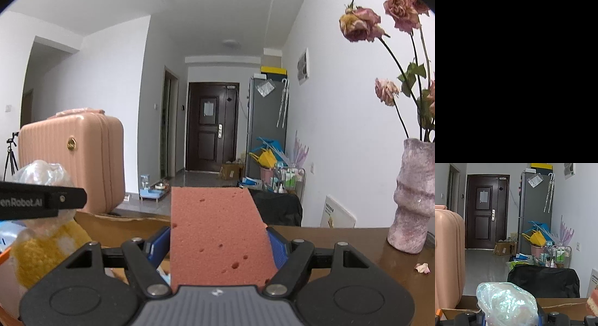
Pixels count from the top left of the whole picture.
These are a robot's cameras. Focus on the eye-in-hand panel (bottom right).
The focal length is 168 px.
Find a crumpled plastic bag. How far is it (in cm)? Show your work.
Position in the image: (507, 312)
Endpoints: (485, 317), (538, 316)
Apparent size = sqrt((538 - 485)**2 + (317 - 316)**2) = 53 px
Physical size ~ 3.7 cm
Depth = focal length * physical size / apparent size = 168 * 3.7 / 53 = 11.7 cm
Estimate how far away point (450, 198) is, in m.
3.292
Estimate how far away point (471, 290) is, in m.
2.313
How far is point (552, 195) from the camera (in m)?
2.682
